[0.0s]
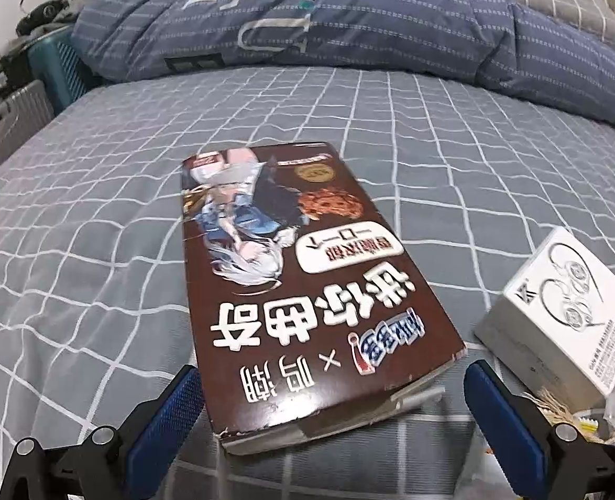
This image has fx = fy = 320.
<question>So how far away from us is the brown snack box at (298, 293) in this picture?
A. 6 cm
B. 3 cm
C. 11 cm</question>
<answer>C</answer>
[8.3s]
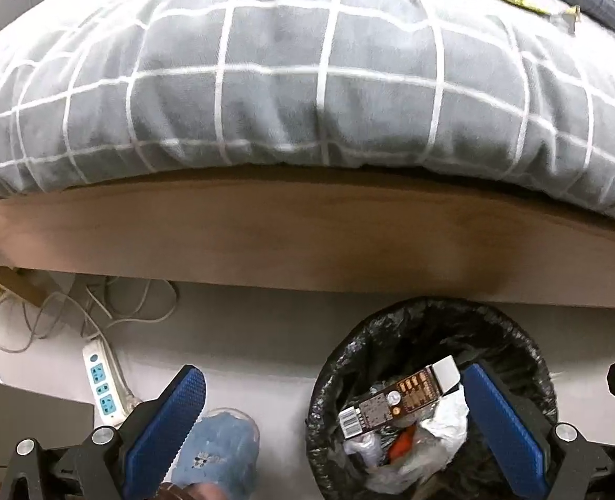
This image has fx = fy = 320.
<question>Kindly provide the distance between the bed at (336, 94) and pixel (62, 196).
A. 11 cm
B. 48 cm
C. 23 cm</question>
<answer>C</answer>
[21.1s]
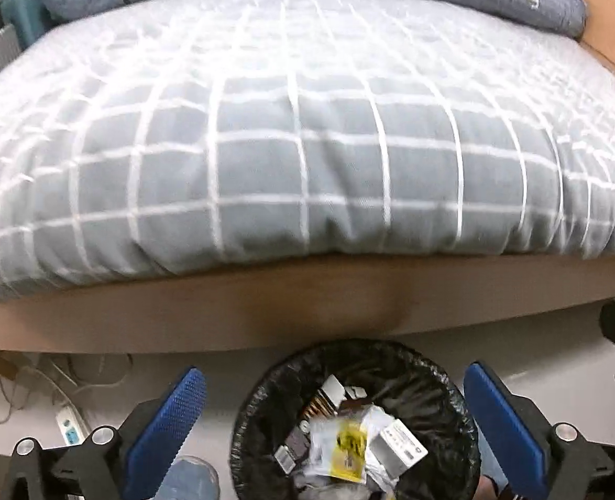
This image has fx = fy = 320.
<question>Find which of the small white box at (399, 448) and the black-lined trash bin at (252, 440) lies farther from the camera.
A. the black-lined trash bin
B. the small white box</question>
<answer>B</answer>
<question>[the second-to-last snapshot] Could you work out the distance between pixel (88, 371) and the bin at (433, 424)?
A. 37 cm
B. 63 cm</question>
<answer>B</answer>
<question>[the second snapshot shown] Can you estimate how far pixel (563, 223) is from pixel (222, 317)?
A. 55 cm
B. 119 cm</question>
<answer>A</answer>
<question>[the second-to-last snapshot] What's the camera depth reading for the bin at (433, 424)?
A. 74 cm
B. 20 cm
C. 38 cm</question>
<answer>C</answer>
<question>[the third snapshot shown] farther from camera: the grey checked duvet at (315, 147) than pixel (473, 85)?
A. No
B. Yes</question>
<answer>A</answer>
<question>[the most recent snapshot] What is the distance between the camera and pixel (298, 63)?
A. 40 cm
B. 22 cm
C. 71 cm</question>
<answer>B</answer>
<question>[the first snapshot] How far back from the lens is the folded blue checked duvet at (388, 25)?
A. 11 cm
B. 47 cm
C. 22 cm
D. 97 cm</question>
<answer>B</answer>
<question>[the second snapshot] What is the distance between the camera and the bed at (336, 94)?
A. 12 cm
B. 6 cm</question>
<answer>A</answer>
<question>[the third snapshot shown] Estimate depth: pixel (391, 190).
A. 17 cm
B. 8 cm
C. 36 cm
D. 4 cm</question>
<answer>A</answer>
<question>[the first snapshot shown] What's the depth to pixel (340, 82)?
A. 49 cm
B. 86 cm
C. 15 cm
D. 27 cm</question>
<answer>A</answer>
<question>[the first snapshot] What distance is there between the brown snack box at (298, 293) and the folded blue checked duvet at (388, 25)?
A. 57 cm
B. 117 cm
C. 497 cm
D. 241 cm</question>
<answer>A</answer>
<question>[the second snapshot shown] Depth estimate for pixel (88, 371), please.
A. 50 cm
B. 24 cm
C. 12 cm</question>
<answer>A</answer>
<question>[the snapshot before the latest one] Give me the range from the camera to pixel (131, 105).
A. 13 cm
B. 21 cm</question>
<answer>A</answer>
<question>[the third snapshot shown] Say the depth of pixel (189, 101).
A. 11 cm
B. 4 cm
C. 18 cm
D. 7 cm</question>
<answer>C</answer>
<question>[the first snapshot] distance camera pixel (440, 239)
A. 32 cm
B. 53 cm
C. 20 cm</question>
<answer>C</answer>
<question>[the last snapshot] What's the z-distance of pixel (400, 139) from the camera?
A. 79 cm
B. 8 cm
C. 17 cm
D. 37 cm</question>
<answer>C</answer>
